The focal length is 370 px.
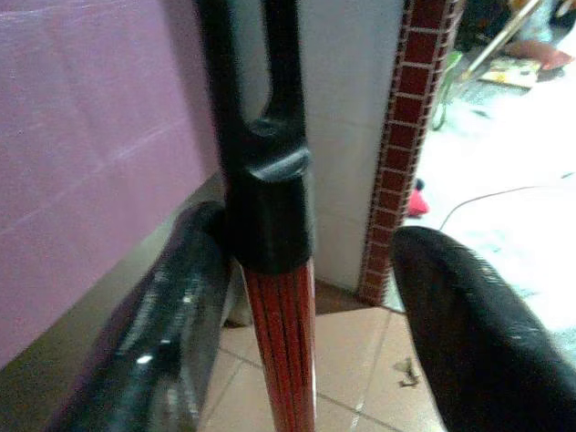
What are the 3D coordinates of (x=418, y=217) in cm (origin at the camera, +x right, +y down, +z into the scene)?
(44.4, 0.4, 125.8)

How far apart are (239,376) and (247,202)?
892 millimetres

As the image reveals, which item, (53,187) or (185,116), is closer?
(53,187)

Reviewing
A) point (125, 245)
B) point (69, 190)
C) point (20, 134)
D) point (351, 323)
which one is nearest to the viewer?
point (20, 134)

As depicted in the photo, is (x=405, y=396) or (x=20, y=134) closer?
(x=20, y=134)

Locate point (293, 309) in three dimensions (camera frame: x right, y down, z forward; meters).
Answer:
(0.002, 0.026, 0.103)

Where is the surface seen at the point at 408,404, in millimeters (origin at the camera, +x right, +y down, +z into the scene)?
(271, 422, 830)

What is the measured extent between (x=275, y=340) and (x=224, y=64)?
79 mm

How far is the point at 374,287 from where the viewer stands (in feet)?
3.216

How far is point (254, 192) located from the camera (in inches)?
3.05

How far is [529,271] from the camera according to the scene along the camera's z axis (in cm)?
107.4

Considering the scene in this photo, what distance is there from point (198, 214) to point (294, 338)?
4.8 centimetres

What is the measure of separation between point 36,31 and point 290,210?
1.296 feet

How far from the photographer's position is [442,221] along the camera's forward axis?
1.243 meters

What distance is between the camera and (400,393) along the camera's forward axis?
0.847 metres

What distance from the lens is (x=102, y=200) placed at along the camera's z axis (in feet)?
1.502

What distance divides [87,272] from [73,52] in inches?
10.03

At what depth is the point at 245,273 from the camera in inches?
3.79

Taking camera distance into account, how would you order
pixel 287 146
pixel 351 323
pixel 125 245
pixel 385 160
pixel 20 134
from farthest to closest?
pixel 351 323 > pixel 385 160 > pixel 125 245 > pixel 20 134 > pixel 287 146

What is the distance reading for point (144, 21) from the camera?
45.7 centimetres

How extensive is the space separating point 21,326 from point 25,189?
15.0 centimetres

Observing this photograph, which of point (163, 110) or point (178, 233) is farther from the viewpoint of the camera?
point (163, 110)

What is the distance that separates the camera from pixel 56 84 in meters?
0.374
